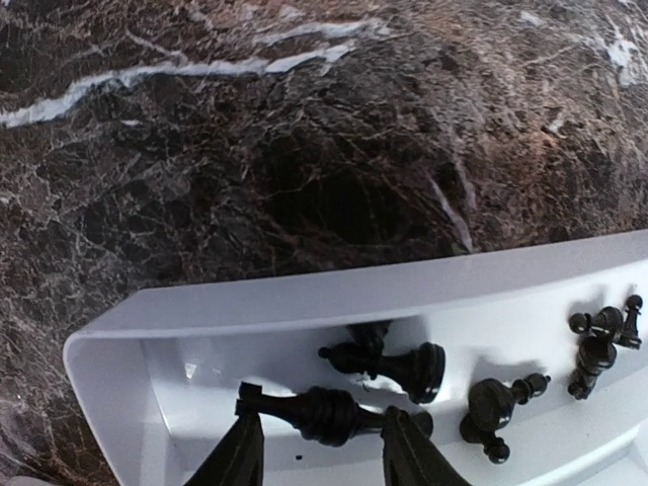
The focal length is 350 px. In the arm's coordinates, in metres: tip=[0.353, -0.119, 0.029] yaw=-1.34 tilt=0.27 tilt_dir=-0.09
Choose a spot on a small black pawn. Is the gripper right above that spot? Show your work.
Small black pawn: pixel (327, 415)
Spot straight below the gripper: (324, 428)
Gap right in the picture ~ 0.001 m
Gap up in the picture ~ 0.004 m
Picture right, in the arm's axes = (cos(yaw), sin(yaw)) = (cos(-1.34), sin(-1.34)) = (0.229, -0.973)
Picture up, in the arm's axes = (-sin(yaw), cos(yaw)) = (0.973, 0.229)
Move = gap right * picture right + gap up * picture up = 0.001 * (0.229, -0.973) + 0.004 * (0.973, 0.229) = (0.004, 0.000) m
Target = tip + move = (0.353, -0.119) + (0.004, 0.000) = (0.357, -0.119) m
Distance to move = sqrt(0.004**2 + 0.000**2) = 0.004 m
Lined up (within 0.02 m)? 0.004 < 0.02, so yes
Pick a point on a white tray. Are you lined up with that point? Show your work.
White tray: pixel (156, 369)
Spot straight below the gripper: (324, 428)
Gap right in the picture ~ -0.055 m
Gap up in the picture ~ 0.012 m
Picture right, in the arm's axes = (cos(yaw), sin(yaw)) = (cos(-1.34), sin(-1.34)) = (0.229, -0.973)
Picture up, in the arm's axes = (-sin(yaw), cos(yaw)) = (0.973, 0.229)
Move = gap right * picture right + gap up * picture up = -0.055 * (0.229, -0.973) + 0.012 * (0.973, 0.229) = (-0.001, 0.056) m
Target = tip + move = (0.353, -0.119) + (-0.001, 0.056) = (0.352, -0.063) m
Distance to move = sqrt((-0.001)**2 + 0.056**2) = 0.056 m
Lined up (within 0.02 m)? 0.056 >= 0.02, so no
